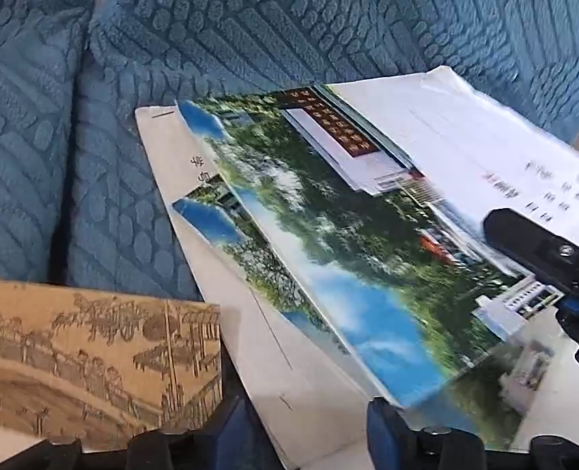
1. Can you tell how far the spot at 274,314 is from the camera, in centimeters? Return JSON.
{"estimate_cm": 19.0}
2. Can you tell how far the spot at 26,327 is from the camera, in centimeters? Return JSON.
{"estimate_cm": 15.0}
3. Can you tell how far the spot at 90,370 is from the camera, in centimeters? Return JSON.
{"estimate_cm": 15.2}
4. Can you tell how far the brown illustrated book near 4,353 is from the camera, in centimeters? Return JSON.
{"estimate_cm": 14.2}
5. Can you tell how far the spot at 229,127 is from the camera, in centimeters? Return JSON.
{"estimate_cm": 23.4}
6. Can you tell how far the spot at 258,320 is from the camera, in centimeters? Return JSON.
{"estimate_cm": 18.7}
